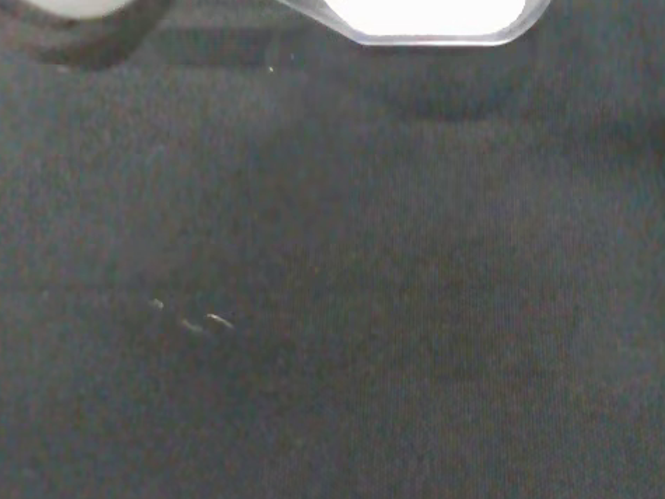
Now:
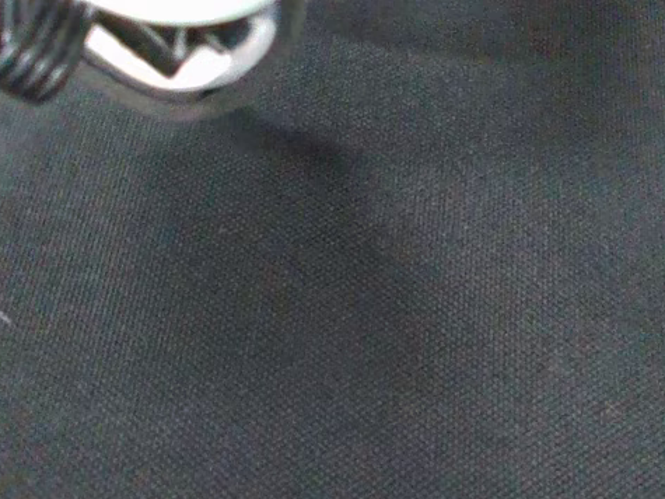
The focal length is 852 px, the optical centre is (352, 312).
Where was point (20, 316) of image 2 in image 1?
[238, 322]
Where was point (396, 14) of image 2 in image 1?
[461, 92]
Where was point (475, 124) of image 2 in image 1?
[524, 164]
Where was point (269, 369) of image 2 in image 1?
[400, 342]
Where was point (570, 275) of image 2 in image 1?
[598, 263]
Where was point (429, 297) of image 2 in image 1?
[502, 287]
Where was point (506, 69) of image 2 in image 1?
[542, 123]
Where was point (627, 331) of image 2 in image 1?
[640, 298]
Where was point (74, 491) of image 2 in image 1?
[289, 426]
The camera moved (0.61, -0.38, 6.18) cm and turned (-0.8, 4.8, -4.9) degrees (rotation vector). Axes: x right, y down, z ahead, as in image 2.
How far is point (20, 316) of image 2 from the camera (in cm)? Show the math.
Match in image 1: (238, 322)
Lens distortion: small
With the camera's turn undone = (238, 322) rotated by (0.8, -4.8, 4.9) degrees = (164, 297)
Disparity in x = 164 − 20 = 144 px
Pixels from centre = 164 − 352 = -188 px
Depth = (focal length × move right − pixels from centre × move ahead) ÷ disparity = (852 × 0.61 − (-188) × 6.18) ÷ 144 = (519.72 − (-1161.84)) ÷ 144 = 1681.56 ÷ 144 = 11.7 cm
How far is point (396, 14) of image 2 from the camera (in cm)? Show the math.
Match in image 1: (461, 92)
Lens distortion: small
With the camera's turn undone = (461, 92) rotated by (0.8, -4.8, 4.9) degrees = (408, 88)
Disparity in y = 88 − 14 = 74 px
Pixels from centre = 88 − 312 = -224 px
Depth = (focal length × move down − pixels from centre × move ahead) ÷ disparity = (852 × (-0.38) − (-224) × 6.18) ÷ 74 = (-323.76 − (-1384.32)) ÷ 74 = 1060.56 ÷ 74 = 14.3 cm
